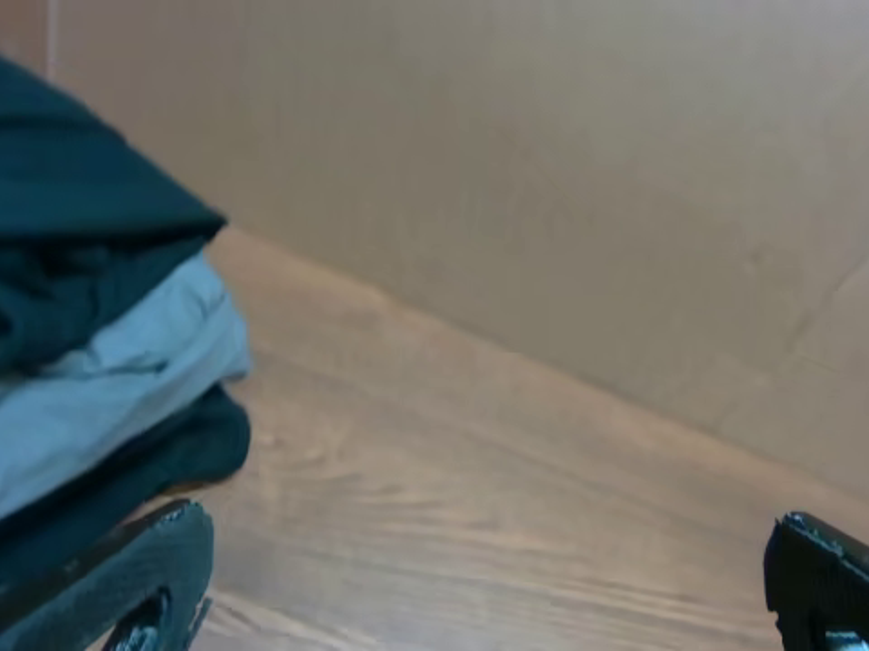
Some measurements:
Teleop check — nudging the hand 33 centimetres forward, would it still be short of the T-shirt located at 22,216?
No.
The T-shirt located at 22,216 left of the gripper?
Yes.
